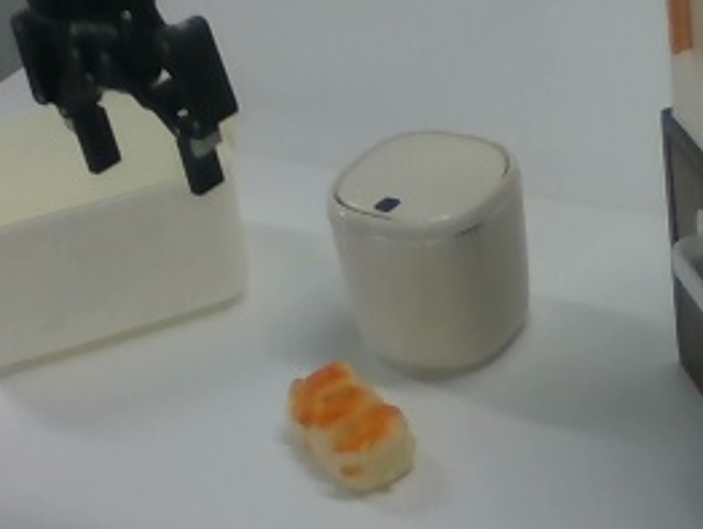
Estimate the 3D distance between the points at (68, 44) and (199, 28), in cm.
9.5
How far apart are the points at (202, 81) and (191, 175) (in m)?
0.063
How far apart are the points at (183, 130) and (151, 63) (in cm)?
4.3
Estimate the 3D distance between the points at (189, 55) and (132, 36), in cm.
3.6
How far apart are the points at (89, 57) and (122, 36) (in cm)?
3.8
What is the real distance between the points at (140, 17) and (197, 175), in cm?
9.5
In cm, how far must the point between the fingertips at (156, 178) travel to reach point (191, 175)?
5.1
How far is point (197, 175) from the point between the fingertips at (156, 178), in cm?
5.1
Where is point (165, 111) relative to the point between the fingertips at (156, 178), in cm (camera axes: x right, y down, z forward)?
1.6, -3.4, -6.1
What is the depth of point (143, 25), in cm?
88.9
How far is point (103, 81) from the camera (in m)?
0.926
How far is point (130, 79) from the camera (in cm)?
89.8
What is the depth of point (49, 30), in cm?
94.4
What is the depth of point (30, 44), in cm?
94.9
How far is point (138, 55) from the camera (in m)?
0.893
